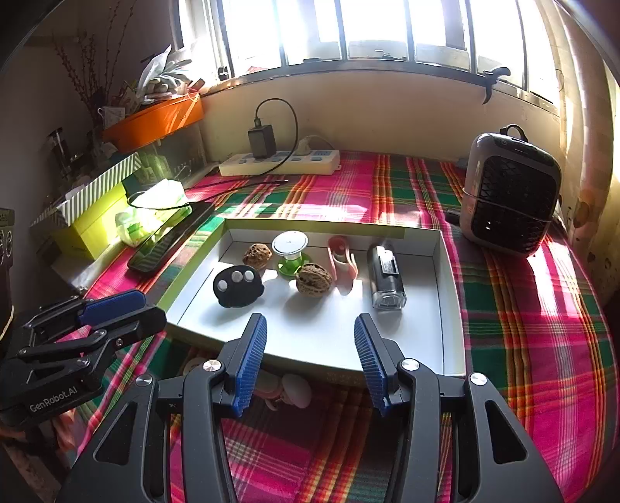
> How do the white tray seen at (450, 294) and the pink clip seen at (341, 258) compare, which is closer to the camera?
the white tray
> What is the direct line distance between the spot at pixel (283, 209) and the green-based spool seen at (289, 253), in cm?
13.7 centimetres
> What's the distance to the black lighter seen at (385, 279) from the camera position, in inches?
7.5 inches
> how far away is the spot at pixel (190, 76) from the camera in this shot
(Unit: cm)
36.9 centimetres
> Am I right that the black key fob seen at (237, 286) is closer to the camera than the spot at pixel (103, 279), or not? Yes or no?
yes
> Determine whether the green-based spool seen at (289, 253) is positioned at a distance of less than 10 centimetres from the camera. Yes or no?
no
